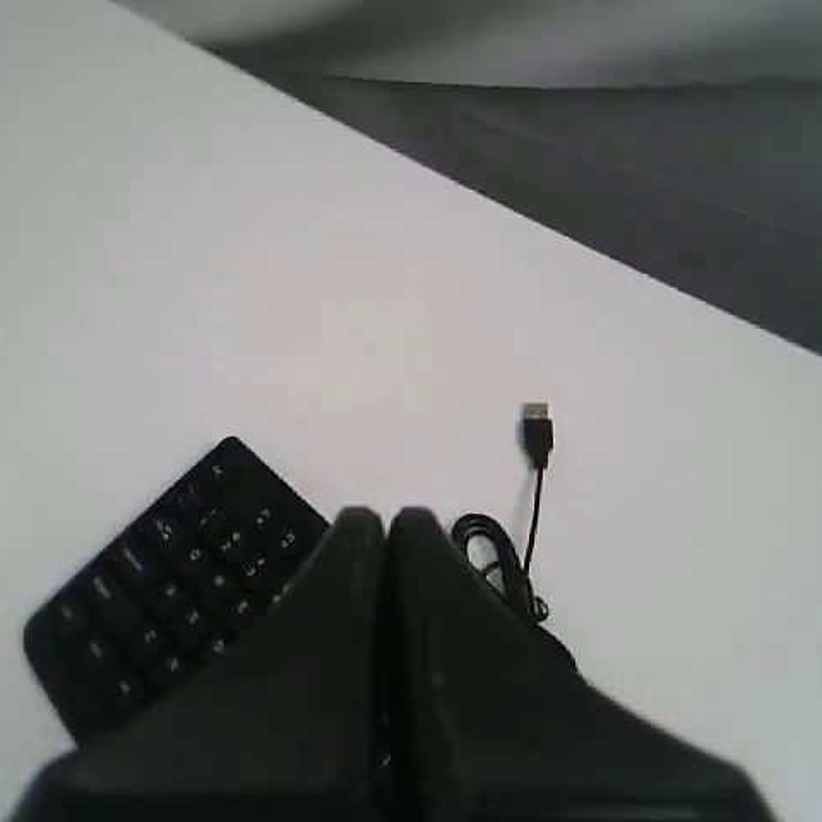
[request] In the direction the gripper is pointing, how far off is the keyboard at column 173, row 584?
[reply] 24.3 centimetres.
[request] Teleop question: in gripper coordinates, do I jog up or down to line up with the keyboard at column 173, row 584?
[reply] Down.
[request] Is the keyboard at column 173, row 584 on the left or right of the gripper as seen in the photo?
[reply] Left.
